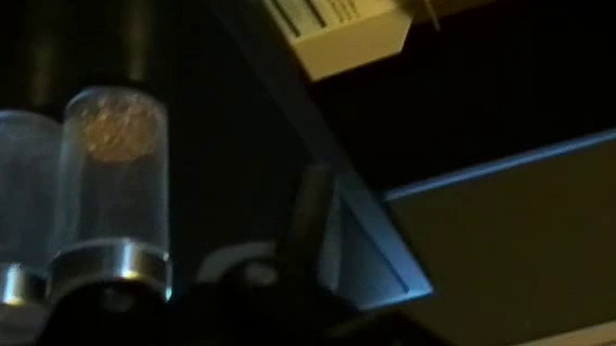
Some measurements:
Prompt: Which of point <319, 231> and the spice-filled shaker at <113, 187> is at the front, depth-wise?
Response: point <319, 231>

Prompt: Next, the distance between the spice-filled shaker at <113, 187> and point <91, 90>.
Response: ~4.7 cm

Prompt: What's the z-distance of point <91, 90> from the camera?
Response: ~35.1 cm

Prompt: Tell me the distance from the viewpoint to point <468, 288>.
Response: ~199.0 cm

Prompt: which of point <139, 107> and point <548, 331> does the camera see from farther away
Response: point <548, 331>

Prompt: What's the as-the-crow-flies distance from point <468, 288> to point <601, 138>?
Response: ~152.4 cm

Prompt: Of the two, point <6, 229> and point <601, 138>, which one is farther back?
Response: point <601, 138>

